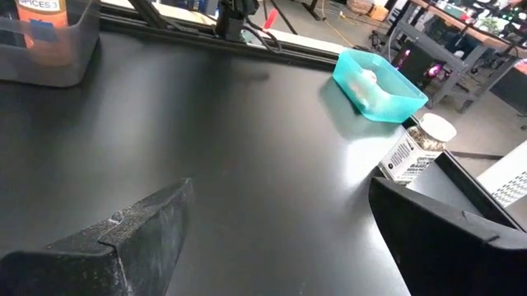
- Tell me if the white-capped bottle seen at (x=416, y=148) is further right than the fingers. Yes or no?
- Yes
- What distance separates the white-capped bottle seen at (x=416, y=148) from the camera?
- 0.361m, roughly.
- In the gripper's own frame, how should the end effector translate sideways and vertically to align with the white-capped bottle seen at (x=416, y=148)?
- It's 0.197m right and 0.075m down in the gripper's frame.
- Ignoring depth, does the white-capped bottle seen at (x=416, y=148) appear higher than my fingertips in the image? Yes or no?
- Yes.
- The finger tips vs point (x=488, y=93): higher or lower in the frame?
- In the frame, the finger tips appear lower than point (x=488, y=93).
